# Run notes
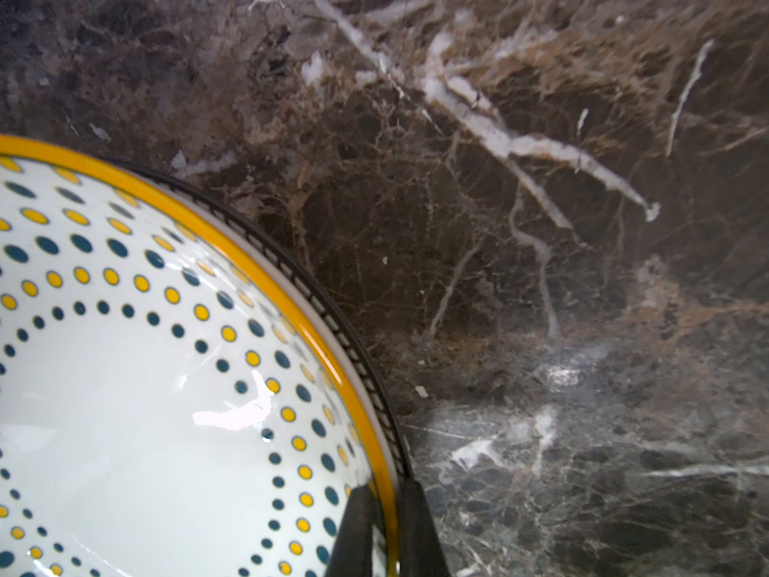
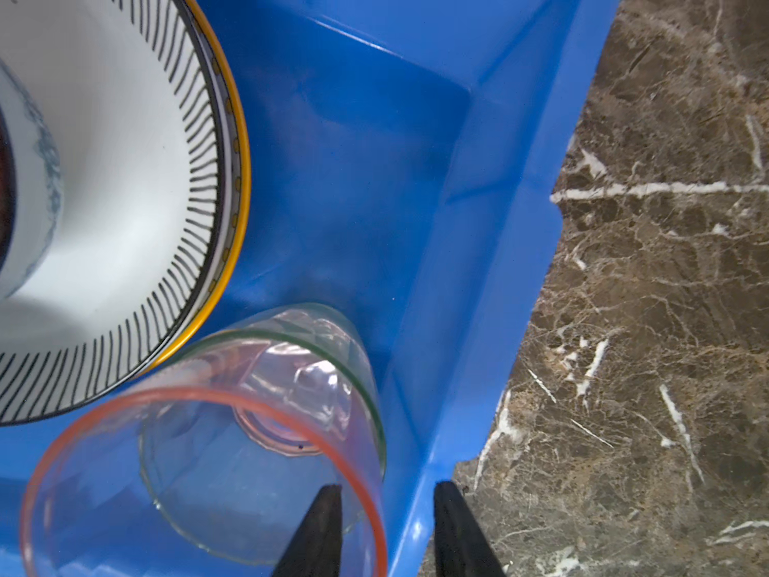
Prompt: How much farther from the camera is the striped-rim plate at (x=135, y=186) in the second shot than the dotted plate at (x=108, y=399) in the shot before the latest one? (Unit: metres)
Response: 0.026 m.

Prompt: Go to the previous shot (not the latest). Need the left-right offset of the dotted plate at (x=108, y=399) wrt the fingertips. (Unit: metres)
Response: Left: 0.102 m.

